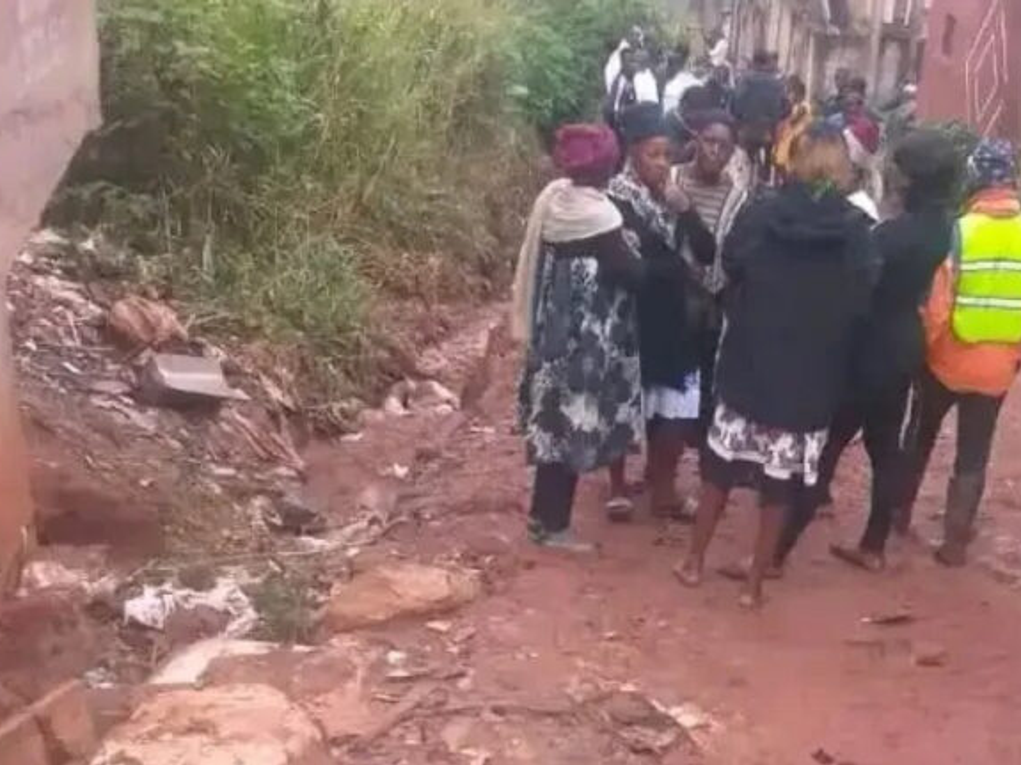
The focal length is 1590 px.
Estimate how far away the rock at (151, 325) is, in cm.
690.2
